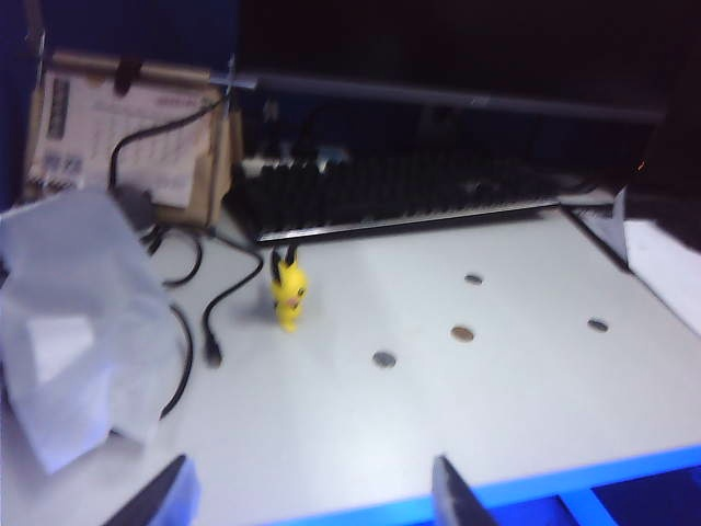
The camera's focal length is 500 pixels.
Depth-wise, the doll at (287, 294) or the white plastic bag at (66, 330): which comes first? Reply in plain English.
Between the white plastic bag at (66, 330) and the doll at (287, 294), the nearer to the camera turns out to be the white plastic bag.

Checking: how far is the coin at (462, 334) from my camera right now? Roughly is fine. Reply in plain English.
The distance between the lens and the coin at (462, 334) is 44 centimetres.

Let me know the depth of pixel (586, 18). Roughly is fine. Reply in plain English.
In this image, the depth of pixel (586, 18) is roughly 61 centimetres.

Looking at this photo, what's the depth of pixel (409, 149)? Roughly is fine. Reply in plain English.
Measured from the camera, pixel (409, 149) is 74 centimetres away.

